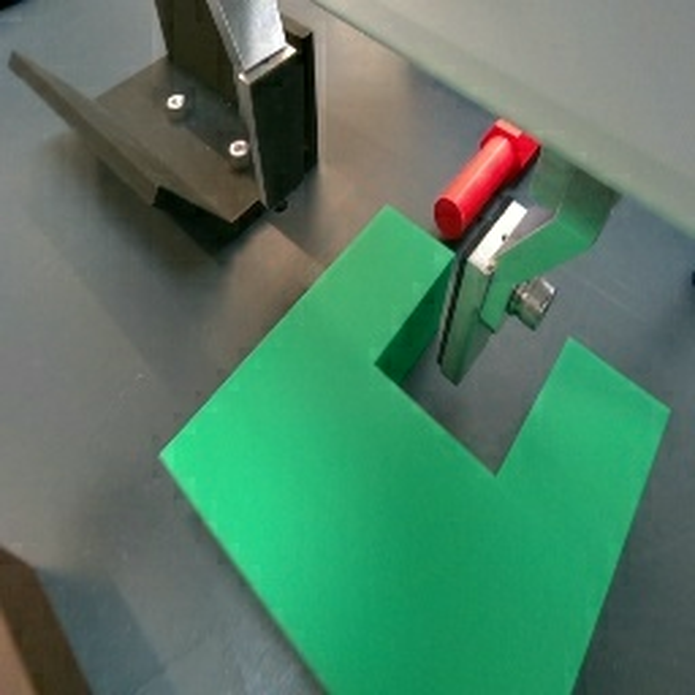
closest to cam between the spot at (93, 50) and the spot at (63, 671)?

spot at (63, 671)

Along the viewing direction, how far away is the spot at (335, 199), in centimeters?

20.4

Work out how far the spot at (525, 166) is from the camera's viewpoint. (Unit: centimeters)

21.1

